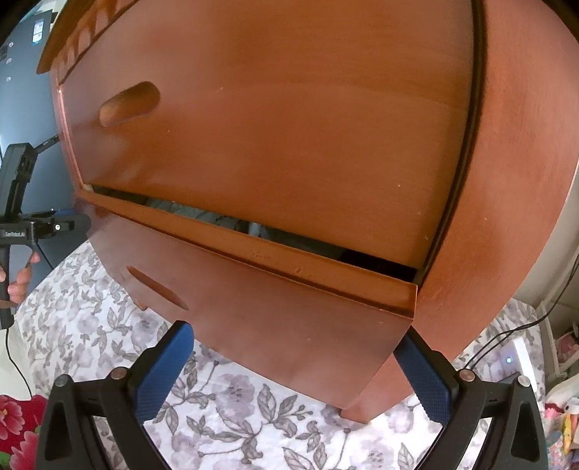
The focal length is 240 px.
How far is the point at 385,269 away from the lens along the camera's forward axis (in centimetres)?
10.4

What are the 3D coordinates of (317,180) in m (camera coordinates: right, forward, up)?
(0.011, 0.091, 0.021)

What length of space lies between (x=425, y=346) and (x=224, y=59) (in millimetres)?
146

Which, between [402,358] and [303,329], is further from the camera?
[303,329]

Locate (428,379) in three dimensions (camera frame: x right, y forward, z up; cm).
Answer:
(5.4, 6.7, -5.4)

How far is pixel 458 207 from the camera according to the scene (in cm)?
6.6

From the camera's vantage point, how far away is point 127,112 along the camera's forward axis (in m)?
0.12

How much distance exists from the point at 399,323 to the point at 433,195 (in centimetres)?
5.0

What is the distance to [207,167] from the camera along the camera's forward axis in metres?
0.11

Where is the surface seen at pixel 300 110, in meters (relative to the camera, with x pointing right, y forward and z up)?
(0.004, 0.078, 0.045)

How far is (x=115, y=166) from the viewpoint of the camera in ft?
0.51

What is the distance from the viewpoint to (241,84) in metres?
0.08

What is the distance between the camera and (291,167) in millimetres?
93

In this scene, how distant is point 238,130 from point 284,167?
0.087 feet

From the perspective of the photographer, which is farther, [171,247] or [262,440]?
[262,440]

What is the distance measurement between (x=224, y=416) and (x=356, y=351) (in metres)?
0.26

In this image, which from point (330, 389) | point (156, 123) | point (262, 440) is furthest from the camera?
point (262, 440)

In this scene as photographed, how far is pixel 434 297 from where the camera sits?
0.293 ft

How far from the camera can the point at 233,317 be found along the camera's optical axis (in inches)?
5.55

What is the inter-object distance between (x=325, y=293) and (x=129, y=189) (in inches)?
6.91

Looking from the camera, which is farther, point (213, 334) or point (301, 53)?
point (213, 334)

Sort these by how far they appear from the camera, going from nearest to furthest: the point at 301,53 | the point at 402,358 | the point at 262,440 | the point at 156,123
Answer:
1. the point at 301,53
2. the point at 402,358
3. the point at 156,123
4. the point at 262,440

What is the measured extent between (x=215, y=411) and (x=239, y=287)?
0.855 ft
